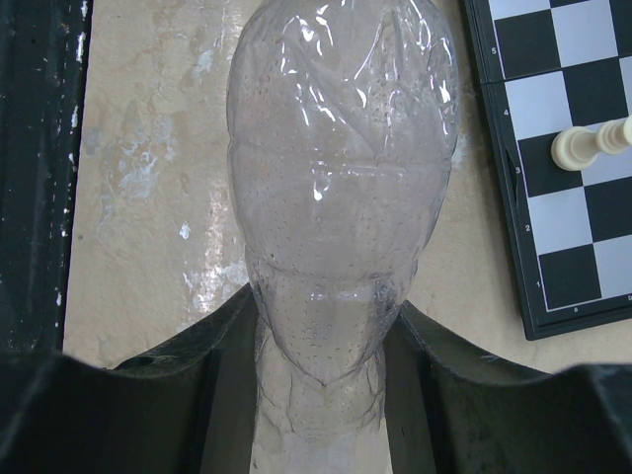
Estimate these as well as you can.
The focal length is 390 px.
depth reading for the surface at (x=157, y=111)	9.6 inches.
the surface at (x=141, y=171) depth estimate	9.7 inches.
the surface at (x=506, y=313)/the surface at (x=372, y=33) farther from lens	The surface at (x=506, y=313).
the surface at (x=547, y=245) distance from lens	9.2 inches.
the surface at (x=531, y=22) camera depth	9.0 inches.
